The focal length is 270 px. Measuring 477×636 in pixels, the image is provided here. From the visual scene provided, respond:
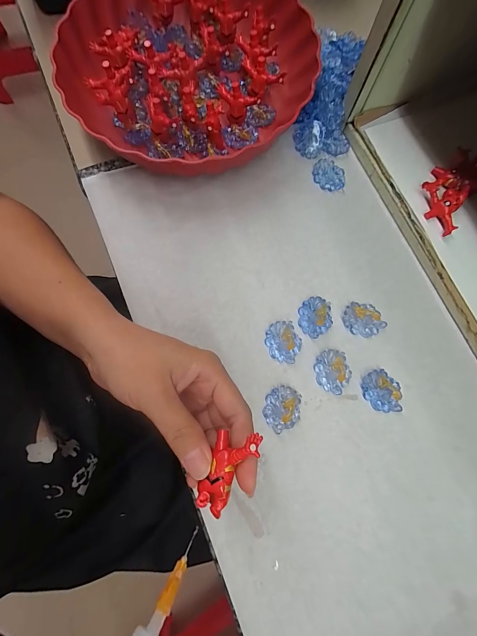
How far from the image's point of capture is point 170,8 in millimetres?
279

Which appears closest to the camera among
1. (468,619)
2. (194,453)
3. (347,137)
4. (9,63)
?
(194,453)

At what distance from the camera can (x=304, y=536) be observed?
0.709 ft

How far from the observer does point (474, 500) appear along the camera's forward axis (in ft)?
0.729

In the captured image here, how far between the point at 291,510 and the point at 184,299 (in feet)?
0.657

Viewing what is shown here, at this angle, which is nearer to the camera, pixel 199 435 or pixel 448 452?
pixel 199 435

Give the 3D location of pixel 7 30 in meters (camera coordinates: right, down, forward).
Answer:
(-1.082, -1.347, 1.277)

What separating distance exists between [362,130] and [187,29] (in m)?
0.219

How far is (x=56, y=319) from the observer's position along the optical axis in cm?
18.8

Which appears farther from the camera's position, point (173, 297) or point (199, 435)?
point (173, 297)

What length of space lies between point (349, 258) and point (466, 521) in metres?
0.241

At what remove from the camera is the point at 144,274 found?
0.261m

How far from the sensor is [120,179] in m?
0.278

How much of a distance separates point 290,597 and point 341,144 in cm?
41.2

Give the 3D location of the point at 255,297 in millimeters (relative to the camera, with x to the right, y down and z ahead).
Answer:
(16, -20, 259)

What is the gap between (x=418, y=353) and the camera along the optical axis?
0.818 ft

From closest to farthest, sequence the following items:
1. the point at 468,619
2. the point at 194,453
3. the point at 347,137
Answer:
the point at 194,453 < the point at 468,619 < the point at 347,137

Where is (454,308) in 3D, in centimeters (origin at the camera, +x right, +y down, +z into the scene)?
(19.7, -0.9, 24.8)

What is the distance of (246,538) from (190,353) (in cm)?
16.1

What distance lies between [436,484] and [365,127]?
1.111ft

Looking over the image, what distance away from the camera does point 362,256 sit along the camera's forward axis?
0.274m

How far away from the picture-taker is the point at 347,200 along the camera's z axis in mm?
286
